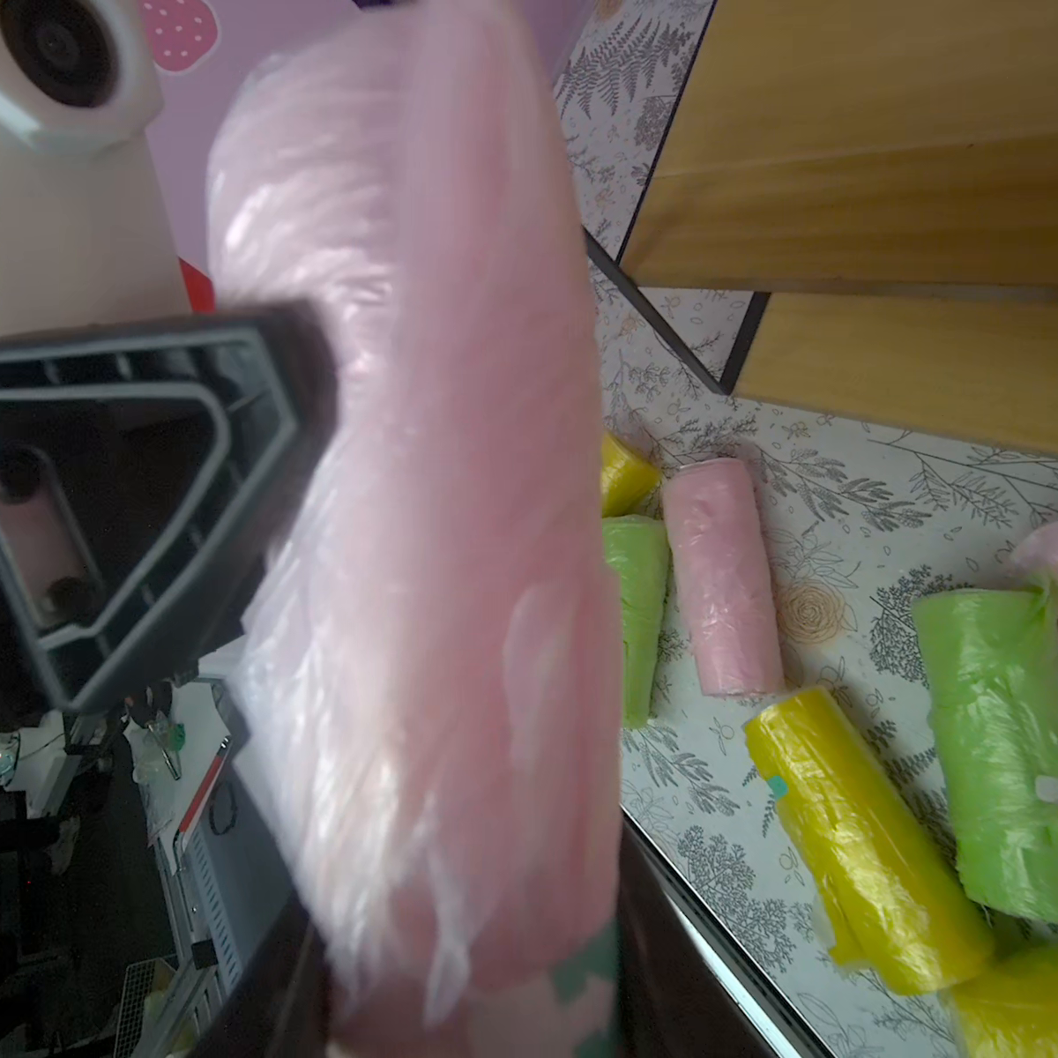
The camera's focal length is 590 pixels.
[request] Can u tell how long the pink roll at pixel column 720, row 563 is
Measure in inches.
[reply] Approximately 5.6 inches.
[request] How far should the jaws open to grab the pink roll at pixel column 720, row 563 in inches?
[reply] Approximately 2.2 inches.
